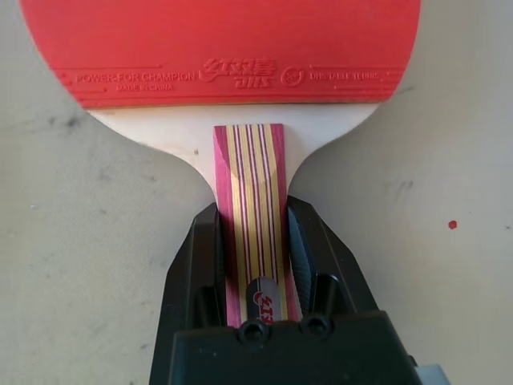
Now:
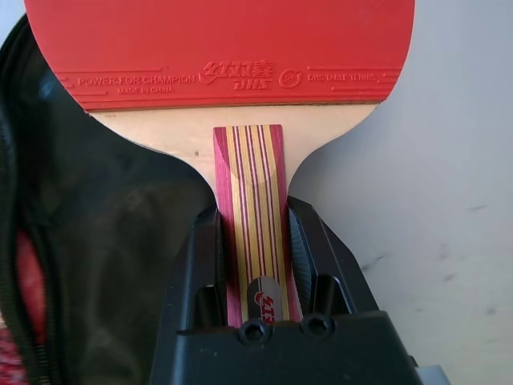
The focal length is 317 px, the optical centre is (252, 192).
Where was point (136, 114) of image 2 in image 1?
moved
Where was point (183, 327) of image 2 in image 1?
on the gripper
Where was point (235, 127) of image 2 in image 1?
moved
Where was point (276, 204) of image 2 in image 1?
moved
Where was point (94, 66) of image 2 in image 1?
moved
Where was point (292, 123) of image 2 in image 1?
moved
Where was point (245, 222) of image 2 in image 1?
moved
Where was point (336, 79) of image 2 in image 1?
moved
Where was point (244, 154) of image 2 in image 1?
moved
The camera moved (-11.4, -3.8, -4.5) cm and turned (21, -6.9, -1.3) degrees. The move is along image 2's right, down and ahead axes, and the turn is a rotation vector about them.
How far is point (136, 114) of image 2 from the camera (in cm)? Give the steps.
Match in image 1: it moved, so can't triangulate
Estimated depth ~ 11.0 cm
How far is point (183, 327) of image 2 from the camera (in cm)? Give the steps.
Match in image 1: it moves with the camera, so can't triangulate
Estimated depth ~ 6.8 cm
